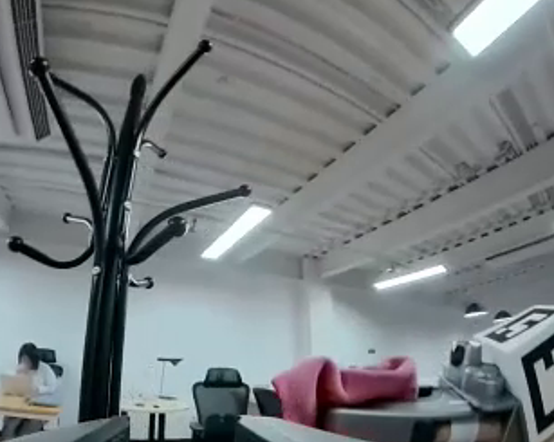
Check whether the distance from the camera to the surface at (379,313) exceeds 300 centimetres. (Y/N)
Y

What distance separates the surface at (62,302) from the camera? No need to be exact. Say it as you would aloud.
Two hundred forty-three centimetres

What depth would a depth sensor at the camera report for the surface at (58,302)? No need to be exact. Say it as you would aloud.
Two hundred forty-one centimetres

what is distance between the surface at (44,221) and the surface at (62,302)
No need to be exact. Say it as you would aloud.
One hundred fifteen centimetres

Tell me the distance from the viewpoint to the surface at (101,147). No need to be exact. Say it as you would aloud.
Two hundred eight centimetres

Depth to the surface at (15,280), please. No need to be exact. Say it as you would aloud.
Two hundred twenty centimetres

